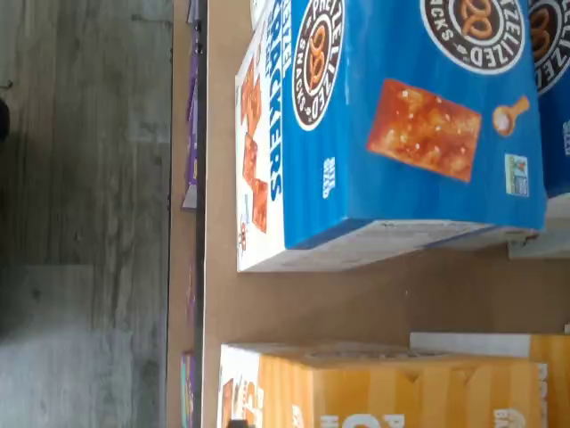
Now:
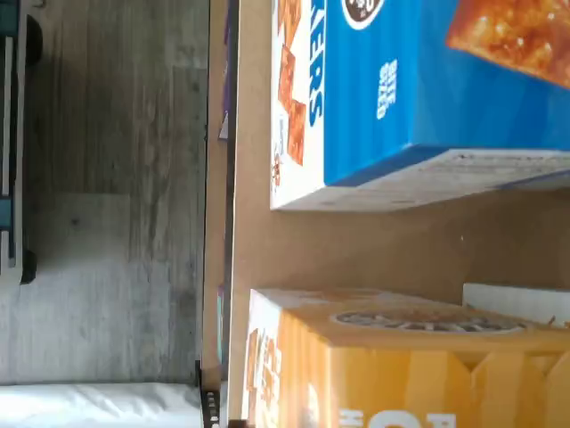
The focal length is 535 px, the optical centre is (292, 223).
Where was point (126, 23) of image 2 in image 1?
[91, 102]
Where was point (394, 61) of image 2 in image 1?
[333, 157]
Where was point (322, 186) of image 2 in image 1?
[283, 249]
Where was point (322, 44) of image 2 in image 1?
[280, 137]
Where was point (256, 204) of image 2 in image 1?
[225, 267]
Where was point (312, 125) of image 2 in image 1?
[273, 200]
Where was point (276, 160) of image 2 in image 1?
[242, 228]
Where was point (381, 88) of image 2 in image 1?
[325, 176]
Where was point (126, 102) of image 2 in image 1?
[91, 175]
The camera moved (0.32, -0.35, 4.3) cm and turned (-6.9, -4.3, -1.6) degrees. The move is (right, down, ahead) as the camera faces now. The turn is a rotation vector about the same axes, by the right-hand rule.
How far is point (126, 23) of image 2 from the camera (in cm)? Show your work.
Same point in image 1: (91, 102)
Lens distortion: small
Corrected for the turn = (91, 102) rotated by (6.9, 4.3, 1.6) degrees = (134, 31)
Disparity in x = 134 - 126 = 8 px, too small to triangulate
Depth ≈ 101.6 cm
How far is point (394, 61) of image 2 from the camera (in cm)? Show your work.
Same point in image 1: (333, 157)
Lens distortion: small
Corrected for the turn = (333, 157) rotated by (6.9, 4.3, 1.6) degrees = (378, 91)
Disparity in y = 91 - 61 = 30 px
Pixels from centre = 91 - 223 = -132 px
Depth = (focal length * move down - pixels from centre * move ahead) / disparity = (535 * (-0.35) - (-132) * 4.3) / 30 = (-187.25 - (-567.6)) / 30 = 380.35 / 30 = 12.7 cm
